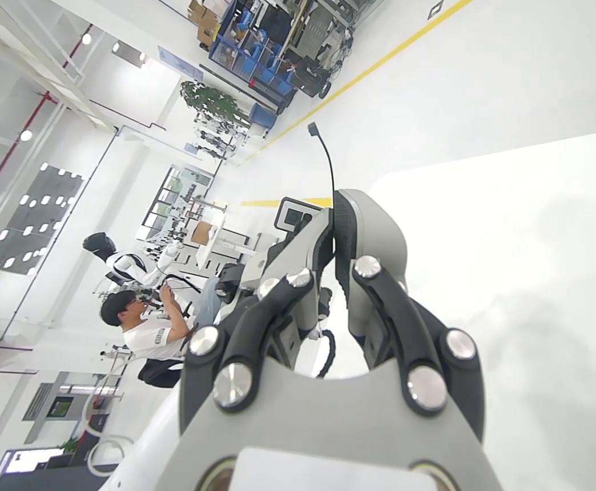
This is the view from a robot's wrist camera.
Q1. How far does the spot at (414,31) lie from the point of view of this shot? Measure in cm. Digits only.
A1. 178.6

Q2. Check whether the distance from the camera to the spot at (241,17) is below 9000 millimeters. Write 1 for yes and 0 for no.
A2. 1

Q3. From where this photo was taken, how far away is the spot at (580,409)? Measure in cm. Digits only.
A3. 21.3

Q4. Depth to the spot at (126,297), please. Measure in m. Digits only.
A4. 2.255

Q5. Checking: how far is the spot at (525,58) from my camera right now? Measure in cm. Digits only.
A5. 95.1

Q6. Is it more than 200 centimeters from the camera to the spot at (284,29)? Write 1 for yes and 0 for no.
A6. 1

